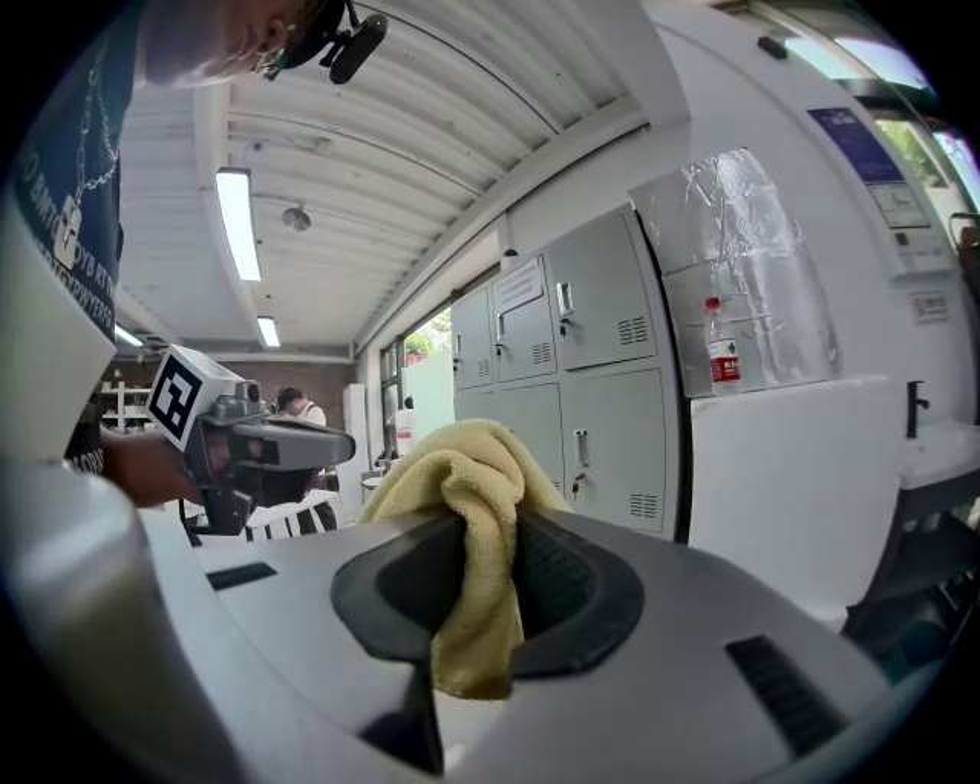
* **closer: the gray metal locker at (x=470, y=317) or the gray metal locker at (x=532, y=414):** the gray metal locker at (x=532, y=414)
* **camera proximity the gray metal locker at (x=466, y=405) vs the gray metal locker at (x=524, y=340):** the gray metal locker at (x=524, y=340)
